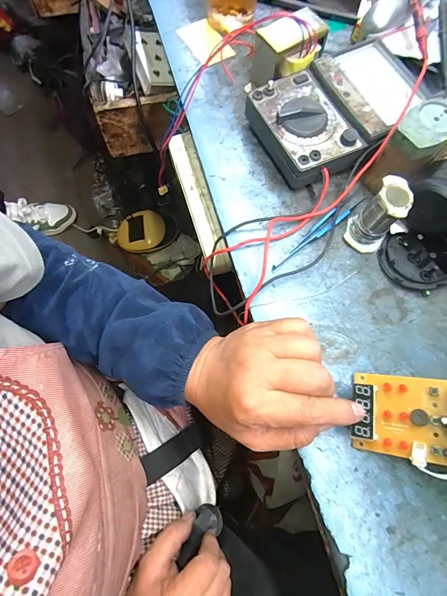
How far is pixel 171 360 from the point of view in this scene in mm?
294

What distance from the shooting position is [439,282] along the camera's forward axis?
0.314 m

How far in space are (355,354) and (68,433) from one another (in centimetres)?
24.2

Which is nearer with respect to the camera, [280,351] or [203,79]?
[280,351]

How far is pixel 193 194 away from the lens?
38.6 centimetres

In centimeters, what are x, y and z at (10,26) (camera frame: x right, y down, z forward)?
(-87.2, -111.4, 139.4)

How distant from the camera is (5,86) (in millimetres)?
1432

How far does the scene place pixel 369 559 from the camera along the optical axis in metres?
0.255

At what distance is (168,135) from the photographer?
40.1 centimetres

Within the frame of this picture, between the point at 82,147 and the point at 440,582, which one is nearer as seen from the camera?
the point at 440,582

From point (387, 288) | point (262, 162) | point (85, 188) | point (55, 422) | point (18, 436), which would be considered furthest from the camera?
point (85, 188)

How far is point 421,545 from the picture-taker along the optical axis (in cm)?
25.8

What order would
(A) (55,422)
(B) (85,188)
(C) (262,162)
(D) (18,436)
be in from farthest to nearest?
(B) (85,188) → (C) (262,162) → (A) (55,422) → (D) (18,436)

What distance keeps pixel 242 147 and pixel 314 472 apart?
325mm

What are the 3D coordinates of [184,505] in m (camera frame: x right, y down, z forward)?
(-0.046, 0.247, 0.406)

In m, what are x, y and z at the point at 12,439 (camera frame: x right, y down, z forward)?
(-0.128, 0.087, 0.208)

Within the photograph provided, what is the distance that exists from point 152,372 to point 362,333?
0.192m

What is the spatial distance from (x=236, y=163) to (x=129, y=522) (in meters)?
0.372

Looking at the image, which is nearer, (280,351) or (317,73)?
(280,351)

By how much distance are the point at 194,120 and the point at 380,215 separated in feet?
0.753

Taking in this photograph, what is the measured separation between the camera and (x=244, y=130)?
380 mm

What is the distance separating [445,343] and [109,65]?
0.597 metres

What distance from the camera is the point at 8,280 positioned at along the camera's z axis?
0.248 m
